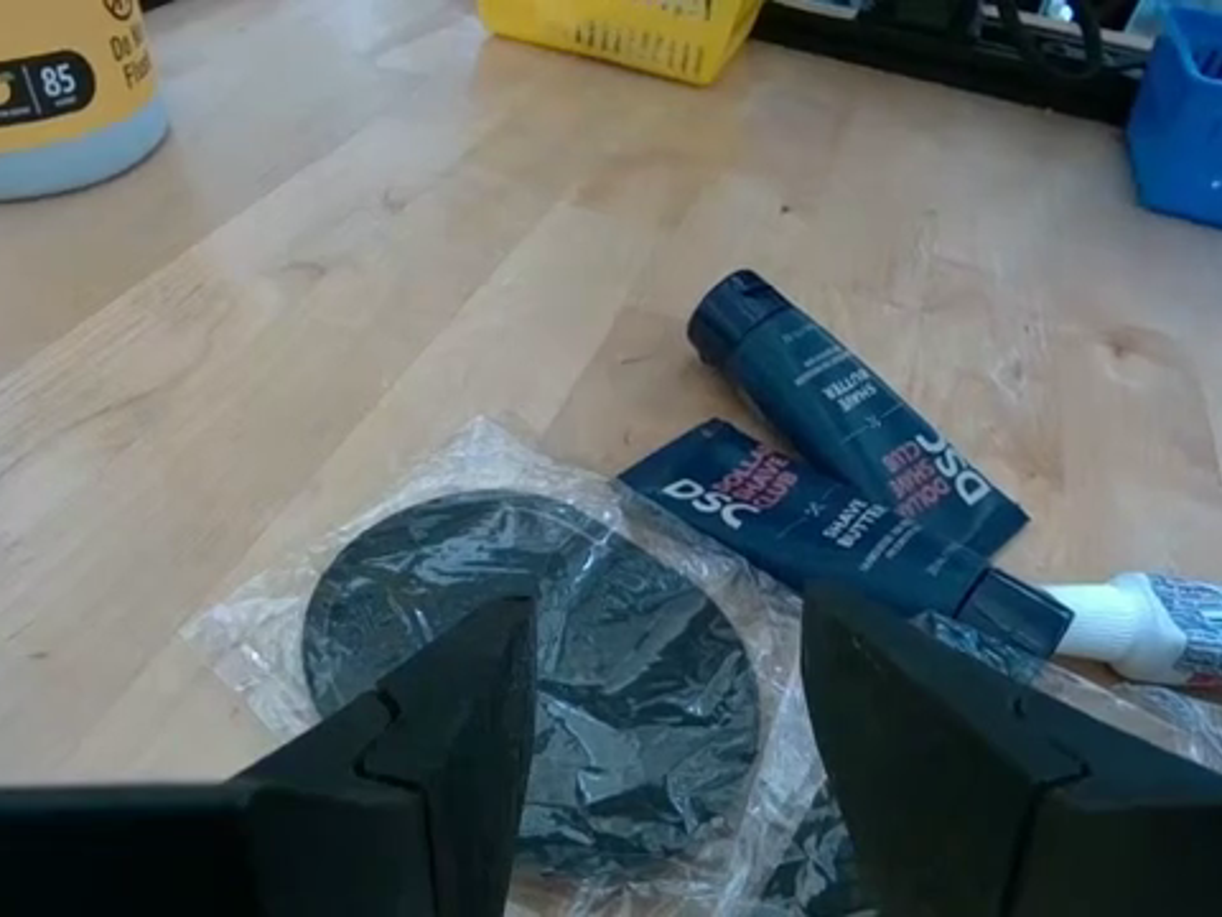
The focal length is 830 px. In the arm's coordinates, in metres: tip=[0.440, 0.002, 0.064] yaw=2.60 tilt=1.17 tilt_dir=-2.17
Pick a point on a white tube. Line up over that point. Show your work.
White tube: pixel (1218, 625)
Where the gripper would land: (606, 791)
Gap right in the image ~ 0.134 m
Gap up in the image ~ 0.041 m
Image right, in the arm's axes = (cos(yaw), sin(yaw)) = (cos(2.60), sin(2.60)) = (-0.857, 0.516)
Image up, in the arm's axes = (-sin(yaw), cos(yaw)) = (-0.516, -0.857)
Move = gap right * image right + gap up * image up = 0.134 * (-0.857, 0.516) + 0.041 * (-0.516, -0.857) = (-0.136, 0.034) m
Goal = tip + move = (0.440, 0.002) + (-0.136, 0.034) = (0.304, 0.036) m
Length of the move = sqrt((-0.136)**2 + 0.034**2) = 0.140 m
Lined up already (within 0.02 m)? 0.140 >= 0.02, so no
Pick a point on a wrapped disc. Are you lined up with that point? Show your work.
Wrapped disc: pixel (640, 676)
Where the gripper would land: (606, 791)
Gap right in the image ~ 0.005 m
Gap up in the image ~ 0.022 m
Image right, in the arm's axes = (cos(yaw), sin(yaw)) = (cos(2.60), sin(2.60)) = (-0.857, 0.516)
Image up, in the arm's axes = (-sin(yaw), cos(yaw)) = (-0.516, -0.857)
Move = gap right * image right + gap up * image up = 0.005 * (-0.857, 0.516) + 0.022 * (-0.516, -0.857) = (-0.016, -0.016) m
Goal = tip + move = (0.440, 0.002) + (-0.016, -0.016) = (0.424, -0.014) m
Length of the move = sqrt((-0.016)**2 + (-0.016)**2) = 0.023 m
Lined up (within 0.02 m)? 0.023 >= 0.02, so no
